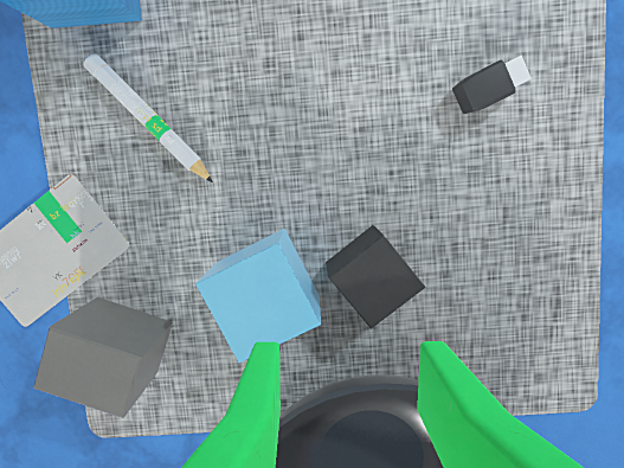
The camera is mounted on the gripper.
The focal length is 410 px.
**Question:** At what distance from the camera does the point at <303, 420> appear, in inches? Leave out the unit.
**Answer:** 9.5

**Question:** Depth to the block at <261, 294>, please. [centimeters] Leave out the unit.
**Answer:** 19.6

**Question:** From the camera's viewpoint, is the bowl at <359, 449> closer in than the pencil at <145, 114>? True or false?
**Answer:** false

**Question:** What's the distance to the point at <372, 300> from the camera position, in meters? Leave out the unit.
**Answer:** 0.207

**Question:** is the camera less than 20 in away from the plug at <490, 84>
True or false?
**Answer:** true

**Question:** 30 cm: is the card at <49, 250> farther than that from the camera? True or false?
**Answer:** false

